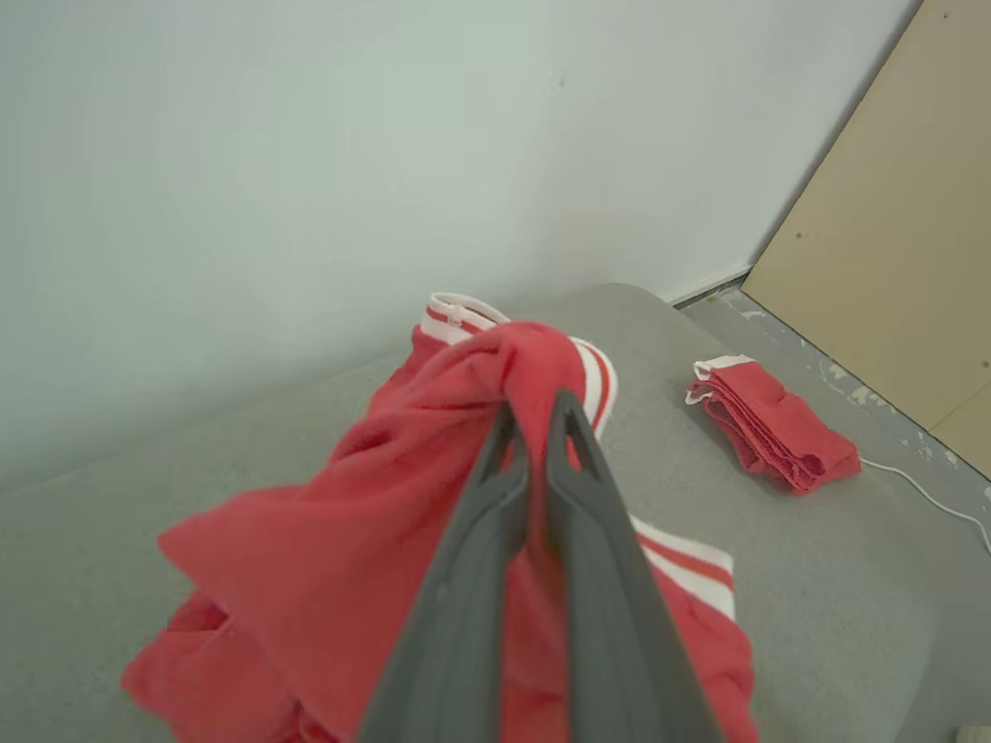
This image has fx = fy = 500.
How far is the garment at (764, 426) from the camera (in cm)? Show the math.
Physical span ≈ 16.0 cm
Opposite edges: (694, 364), (827, 481)
Span in the image = √((827 − 694)² + (481 − 364)²) = 177 px
Distance = focal length × physical span ÷ span in the image = 500 × 16.0 ÷ 177 = 45.2 cm
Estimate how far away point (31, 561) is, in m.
0.290
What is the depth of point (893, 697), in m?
0.384
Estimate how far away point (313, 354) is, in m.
0.566
